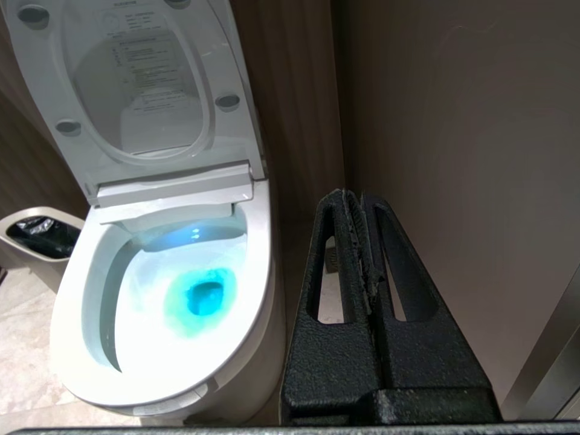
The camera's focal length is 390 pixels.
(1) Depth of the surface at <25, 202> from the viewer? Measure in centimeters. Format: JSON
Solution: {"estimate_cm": 119.5}
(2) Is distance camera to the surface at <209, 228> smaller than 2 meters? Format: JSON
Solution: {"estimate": true}
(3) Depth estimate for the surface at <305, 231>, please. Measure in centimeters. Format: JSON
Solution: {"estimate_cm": 131.2}
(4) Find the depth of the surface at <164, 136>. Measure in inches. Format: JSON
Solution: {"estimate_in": 33.4}
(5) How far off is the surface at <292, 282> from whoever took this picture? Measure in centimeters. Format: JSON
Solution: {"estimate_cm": 117.6}
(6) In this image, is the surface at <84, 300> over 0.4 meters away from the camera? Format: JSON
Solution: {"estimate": true}
